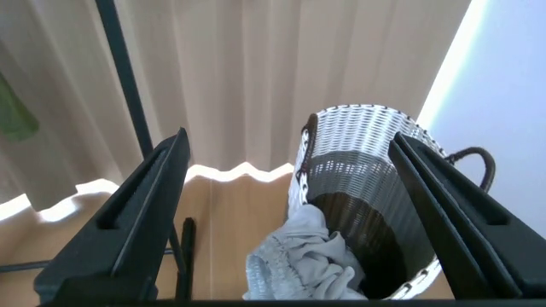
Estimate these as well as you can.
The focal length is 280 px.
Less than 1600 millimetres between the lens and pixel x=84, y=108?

Yes.

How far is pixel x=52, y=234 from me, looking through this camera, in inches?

29.7 inches.

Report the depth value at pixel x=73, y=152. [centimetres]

82.9 centimetres.

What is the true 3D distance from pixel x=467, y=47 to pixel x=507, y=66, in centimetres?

11.8 centimetres.

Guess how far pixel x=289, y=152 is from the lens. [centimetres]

103.0 centimetres.

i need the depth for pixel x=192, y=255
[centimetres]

75.1 centimetres.

